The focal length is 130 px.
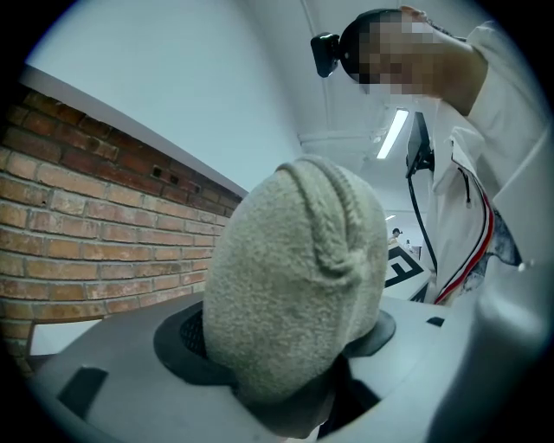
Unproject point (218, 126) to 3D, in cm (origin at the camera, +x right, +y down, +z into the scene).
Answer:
(-23.6, -39.6, 43.8)

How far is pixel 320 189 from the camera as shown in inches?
2.47

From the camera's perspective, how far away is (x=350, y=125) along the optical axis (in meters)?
1.42

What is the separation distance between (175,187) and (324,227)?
1.918 feet

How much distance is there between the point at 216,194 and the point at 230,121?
36.6 cm

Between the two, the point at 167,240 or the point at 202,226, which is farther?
the point at 202,226

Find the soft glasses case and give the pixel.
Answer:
[294, 278]

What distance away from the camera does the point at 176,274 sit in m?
0.44

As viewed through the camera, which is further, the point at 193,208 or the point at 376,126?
the point at 376,126

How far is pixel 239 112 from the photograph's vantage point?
534mm

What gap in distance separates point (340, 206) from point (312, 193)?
1.6 centimetres

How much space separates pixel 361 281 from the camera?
0.05 metres

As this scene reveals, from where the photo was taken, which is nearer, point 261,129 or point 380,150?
point 261,129

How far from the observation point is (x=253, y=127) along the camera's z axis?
2.171ft

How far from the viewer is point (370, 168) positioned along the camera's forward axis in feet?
7.49

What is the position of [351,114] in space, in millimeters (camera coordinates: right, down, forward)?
(955, -1400, 1256)

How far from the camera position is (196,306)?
0.07 meters

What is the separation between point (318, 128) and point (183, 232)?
208.4 centimetres
